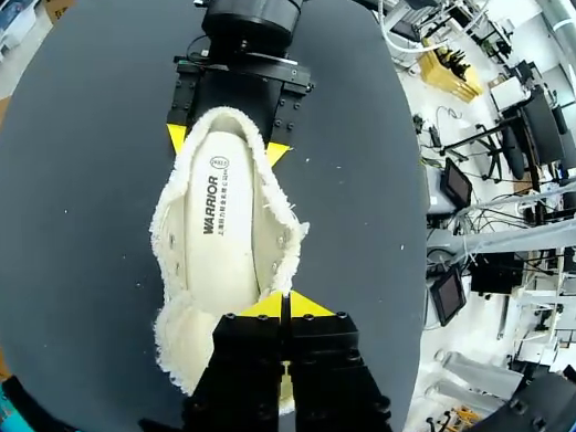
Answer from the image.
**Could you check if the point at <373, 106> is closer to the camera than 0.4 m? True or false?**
True

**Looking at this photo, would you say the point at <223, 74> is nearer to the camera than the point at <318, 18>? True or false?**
True

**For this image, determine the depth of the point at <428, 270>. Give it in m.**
The distance between the lens and the point at <428, 270> is 1.029 m.

